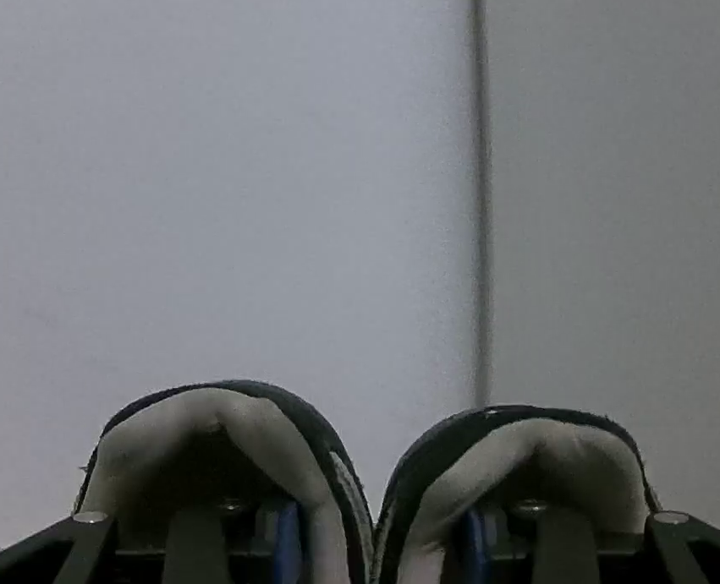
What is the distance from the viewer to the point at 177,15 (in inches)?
19.83

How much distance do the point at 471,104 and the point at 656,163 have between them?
248 mm

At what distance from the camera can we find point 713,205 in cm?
32.7

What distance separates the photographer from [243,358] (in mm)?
523

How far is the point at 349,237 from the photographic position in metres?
0.550

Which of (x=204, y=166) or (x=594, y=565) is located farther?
(x=204, y=166)

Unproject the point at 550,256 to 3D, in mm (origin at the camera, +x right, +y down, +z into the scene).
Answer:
(151, -29, 486)

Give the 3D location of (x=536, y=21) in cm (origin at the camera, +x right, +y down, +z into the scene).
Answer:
(14.9, -23.5, 49.4)

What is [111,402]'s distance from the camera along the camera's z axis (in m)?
0.490

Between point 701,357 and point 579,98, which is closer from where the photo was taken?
point 701,357

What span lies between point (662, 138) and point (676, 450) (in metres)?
0.200

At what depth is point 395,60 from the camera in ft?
1.848

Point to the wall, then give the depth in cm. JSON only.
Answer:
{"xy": [128, 91], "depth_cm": 49.2}

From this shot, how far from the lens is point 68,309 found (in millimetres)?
480

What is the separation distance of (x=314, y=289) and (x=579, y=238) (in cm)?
22.5

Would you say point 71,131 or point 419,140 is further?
point 419,140

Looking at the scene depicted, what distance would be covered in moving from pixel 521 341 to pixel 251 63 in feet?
1.100

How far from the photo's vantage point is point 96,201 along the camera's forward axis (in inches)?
19.13
